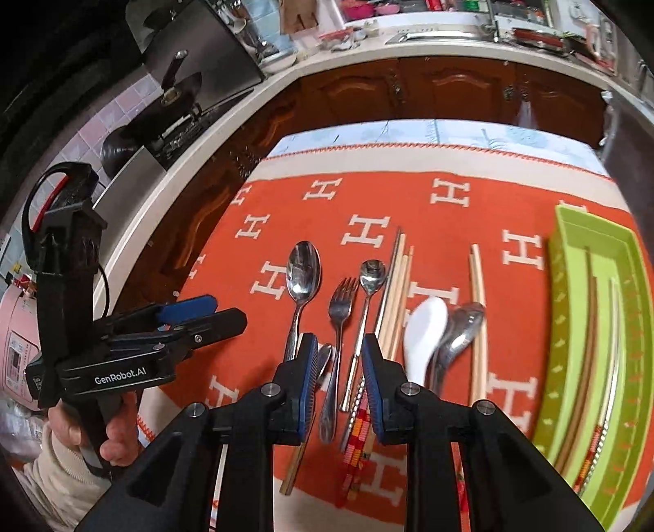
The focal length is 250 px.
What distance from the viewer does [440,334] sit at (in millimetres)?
171

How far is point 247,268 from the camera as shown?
30.8cm

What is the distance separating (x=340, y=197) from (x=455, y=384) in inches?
10.17

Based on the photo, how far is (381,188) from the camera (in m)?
0.304

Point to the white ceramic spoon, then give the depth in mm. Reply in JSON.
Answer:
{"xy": [423, 327], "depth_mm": 181}

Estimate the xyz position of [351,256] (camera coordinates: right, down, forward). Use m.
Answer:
(0.015, -0.026, 0.264)

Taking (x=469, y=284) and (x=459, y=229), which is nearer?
(x=469, y=284)

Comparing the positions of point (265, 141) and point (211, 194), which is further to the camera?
point (265, 141)

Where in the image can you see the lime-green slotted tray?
[568,311]

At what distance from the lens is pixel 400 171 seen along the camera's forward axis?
1.019ft

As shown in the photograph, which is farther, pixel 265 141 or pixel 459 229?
pixel 265 141

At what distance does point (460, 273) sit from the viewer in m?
0.217

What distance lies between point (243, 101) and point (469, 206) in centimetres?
65.5

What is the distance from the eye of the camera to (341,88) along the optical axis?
2.184 ft

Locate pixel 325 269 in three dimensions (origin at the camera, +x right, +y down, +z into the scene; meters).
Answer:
(-0.014, -0.013, 0.268)

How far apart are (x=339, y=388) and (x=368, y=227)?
0.174m

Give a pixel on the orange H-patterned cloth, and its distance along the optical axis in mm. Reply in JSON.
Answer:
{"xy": [482, 213], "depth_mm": 239}

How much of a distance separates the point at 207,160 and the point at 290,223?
32.4 cm

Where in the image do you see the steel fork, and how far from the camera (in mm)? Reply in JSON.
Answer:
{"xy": [339, 311], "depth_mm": 217}

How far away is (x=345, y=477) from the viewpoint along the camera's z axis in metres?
0.158

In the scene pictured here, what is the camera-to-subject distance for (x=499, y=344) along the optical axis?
173 millimetres
